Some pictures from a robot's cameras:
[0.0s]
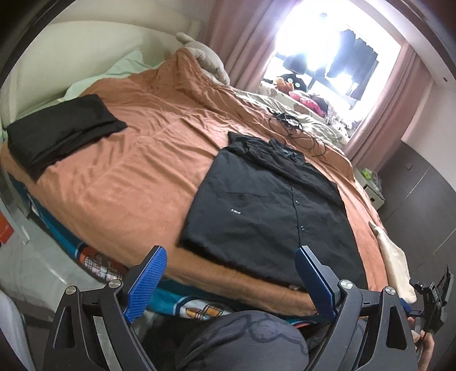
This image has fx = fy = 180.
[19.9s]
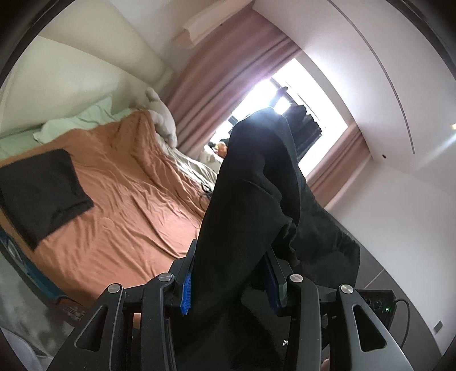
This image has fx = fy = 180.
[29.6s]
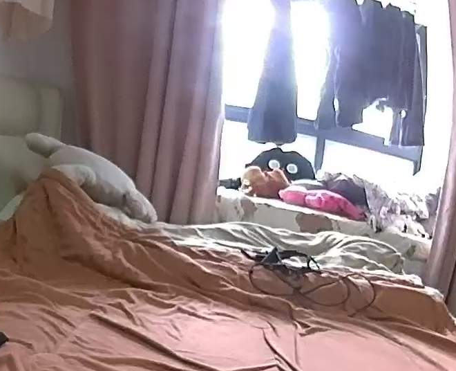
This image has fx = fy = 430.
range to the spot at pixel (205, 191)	205.7 cm
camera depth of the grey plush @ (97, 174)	143.0 cm
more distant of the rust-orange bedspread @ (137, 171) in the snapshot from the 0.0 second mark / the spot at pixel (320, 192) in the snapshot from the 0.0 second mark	the spot at pixel (320, 192) in the snapshot from the 0.0 second mark
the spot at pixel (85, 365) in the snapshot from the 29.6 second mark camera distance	61.4 cm
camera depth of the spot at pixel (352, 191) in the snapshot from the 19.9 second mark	205.1 cm
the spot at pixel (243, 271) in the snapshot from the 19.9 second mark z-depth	8.5 cm
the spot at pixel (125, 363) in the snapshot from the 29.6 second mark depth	65.6 cm
